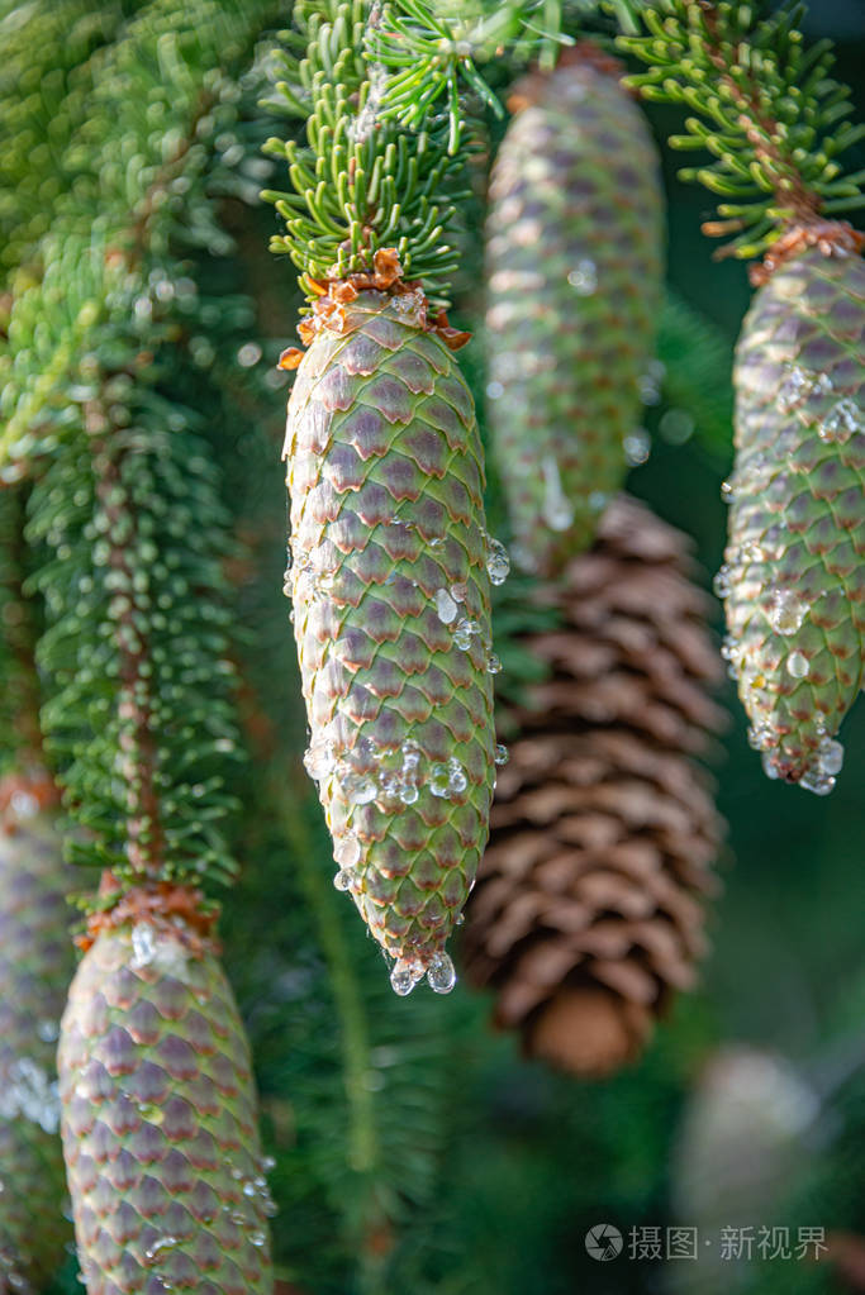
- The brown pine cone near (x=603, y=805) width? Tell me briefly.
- Just about 5cm.
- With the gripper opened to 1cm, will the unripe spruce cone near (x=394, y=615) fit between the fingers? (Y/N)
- N.
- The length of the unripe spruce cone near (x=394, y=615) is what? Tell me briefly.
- Roughly 10cm.
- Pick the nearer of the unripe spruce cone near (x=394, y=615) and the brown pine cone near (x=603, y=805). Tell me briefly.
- The unripe spruce cone is the nearer one.
